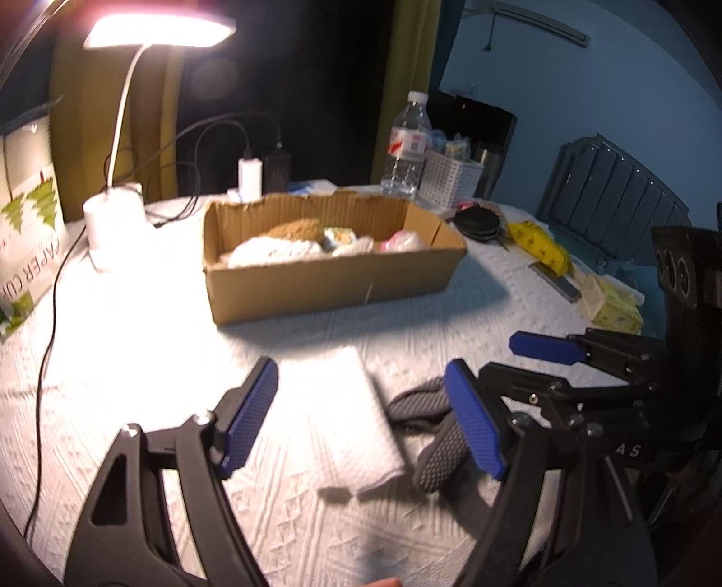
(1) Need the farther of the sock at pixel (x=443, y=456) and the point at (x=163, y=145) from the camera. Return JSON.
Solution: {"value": "point at (x=163, y=145)"}
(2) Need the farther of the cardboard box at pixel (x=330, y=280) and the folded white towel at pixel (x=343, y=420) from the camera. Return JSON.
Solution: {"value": "cardboard box"}
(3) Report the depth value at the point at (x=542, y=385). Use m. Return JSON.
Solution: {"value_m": 0.113}
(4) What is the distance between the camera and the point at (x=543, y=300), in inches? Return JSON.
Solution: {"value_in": 13.9}
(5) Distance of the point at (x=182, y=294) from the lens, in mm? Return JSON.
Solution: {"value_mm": 237}
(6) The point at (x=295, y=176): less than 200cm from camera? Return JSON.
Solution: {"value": true}
